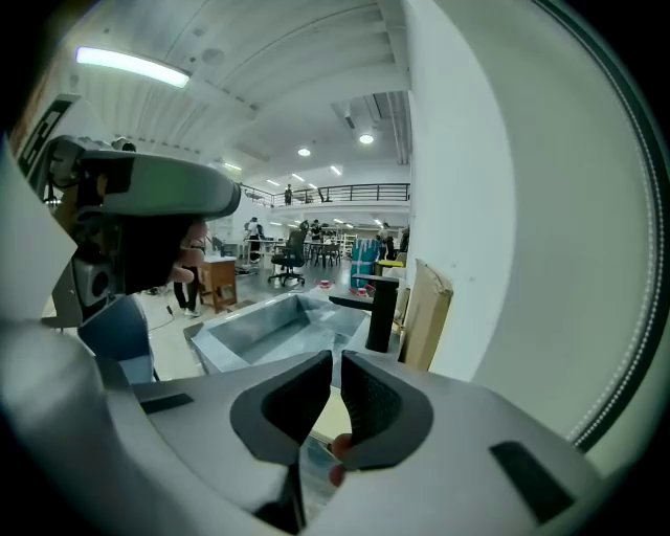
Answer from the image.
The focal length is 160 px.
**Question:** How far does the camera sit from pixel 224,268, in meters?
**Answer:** 1.970 meters.

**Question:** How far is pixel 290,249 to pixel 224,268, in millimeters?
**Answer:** 1140 millimeters.

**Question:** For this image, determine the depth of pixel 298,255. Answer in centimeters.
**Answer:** 269.1 centimeters.

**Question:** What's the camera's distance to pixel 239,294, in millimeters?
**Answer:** 2256 millimeters.

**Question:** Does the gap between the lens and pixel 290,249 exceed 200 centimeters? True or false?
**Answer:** True.

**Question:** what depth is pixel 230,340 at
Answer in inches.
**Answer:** 16.6 inches.

